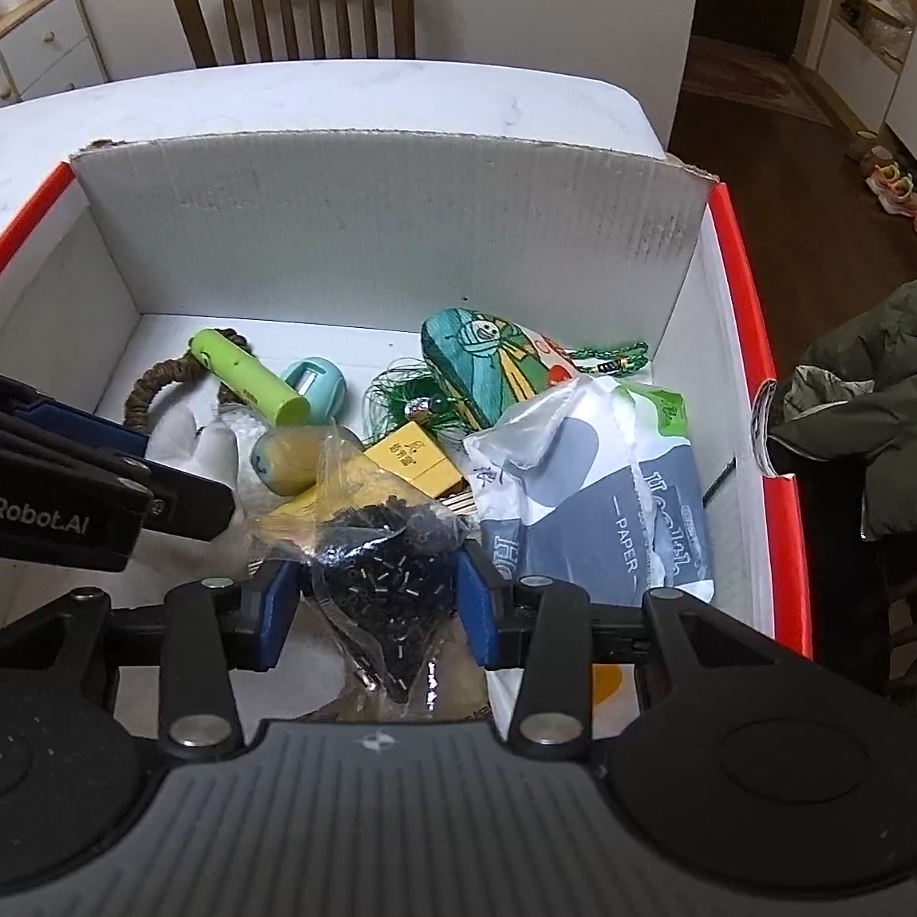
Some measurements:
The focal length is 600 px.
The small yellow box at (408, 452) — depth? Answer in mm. 214mm
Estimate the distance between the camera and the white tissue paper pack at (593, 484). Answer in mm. 163mm
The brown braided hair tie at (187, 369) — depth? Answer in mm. 275mm
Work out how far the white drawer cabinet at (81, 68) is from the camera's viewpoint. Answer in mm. 1038mm
